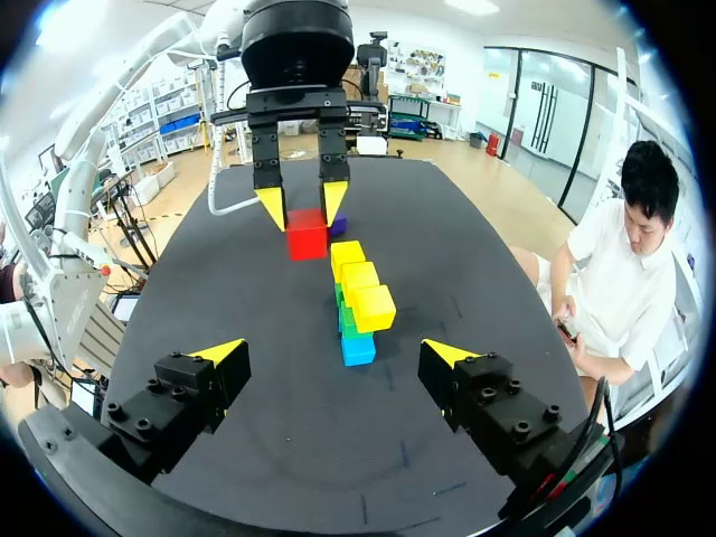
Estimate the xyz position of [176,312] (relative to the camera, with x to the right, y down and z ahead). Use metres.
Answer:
(-0.242, 0.076, 0.275)

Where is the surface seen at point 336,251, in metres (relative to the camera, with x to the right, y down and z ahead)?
(-0.007, -0.010, 0.242)

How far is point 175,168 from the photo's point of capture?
2.85 meters

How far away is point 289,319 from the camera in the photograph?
0.28m

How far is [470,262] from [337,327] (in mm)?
246

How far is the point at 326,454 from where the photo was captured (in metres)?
0.17

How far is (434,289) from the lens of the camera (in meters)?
0.32

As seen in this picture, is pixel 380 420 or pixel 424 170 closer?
pixel 380 420

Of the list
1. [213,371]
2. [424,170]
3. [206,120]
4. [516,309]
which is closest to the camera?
[213,371]

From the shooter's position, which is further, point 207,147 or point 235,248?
point 207,147

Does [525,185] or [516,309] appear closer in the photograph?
[516,309]

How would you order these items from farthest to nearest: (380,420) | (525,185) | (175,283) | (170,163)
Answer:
(525,185) > (170,163) > (175,283) > (380,420)

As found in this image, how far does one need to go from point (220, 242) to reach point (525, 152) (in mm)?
4629

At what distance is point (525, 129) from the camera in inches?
108.29

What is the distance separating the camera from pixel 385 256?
14.31 inches

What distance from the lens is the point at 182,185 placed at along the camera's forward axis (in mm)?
2338

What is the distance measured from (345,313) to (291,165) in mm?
544

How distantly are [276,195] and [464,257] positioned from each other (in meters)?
0.32

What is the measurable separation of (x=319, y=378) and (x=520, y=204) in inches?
118.25

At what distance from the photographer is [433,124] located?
11.360 ft

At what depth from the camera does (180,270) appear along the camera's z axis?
0.34 meters

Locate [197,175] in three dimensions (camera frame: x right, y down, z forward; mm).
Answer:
(-1894, -1113, 2516)

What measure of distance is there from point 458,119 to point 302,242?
16.287 feet
